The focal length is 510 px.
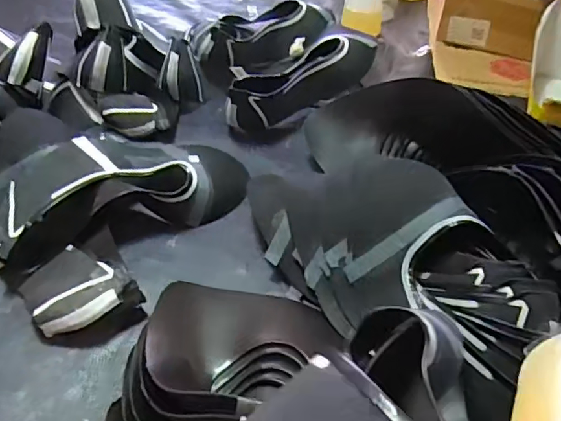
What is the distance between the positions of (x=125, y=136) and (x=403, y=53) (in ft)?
1.384

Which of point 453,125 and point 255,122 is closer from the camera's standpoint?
point 453,125

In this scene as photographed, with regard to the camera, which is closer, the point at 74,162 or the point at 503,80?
the point at 74,162

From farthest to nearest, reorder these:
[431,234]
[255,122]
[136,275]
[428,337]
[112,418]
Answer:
[255,122], [136,275], [431,234], [112,418], [428,337]

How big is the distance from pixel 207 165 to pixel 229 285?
0.439 feet

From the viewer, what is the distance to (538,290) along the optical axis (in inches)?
13.91

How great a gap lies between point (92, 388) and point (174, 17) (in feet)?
2.174

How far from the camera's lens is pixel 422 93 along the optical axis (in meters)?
0.537

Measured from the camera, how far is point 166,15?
2.898ft

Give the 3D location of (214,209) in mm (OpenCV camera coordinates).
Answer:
(-69, -1, 534)

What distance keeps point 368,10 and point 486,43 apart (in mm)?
185

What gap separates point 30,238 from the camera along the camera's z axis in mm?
506

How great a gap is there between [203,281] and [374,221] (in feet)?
0.573

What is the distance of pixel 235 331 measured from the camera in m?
0.430

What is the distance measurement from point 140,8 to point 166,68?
0.315m

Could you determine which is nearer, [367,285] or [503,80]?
[367,285]

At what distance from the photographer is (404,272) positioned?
1.426 ft

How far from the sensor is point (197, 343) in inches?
16.44

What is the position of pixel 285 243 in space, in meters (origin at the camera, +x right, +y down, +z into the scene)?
(0.005, 0.031, 0.476)

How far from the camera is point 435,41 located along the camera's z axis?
78.8cm

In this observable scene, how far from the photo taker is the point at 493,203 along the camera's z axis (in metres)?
0.453

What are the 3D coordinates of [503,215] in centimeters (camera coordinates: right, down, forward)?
(19.6, 0.4, 45.0)

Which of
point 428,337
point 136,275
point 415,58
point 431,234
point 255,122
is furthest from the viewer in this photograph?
point 415,58
